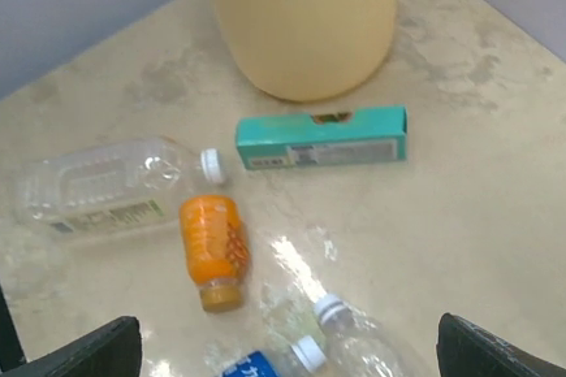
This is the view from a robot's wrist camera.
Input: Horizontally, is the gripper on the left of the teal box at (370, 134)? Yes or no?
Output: yes
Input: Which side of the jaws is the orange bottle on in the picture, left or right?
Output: left
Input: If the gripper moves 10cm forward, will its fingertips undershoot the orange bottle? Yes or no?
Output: yes
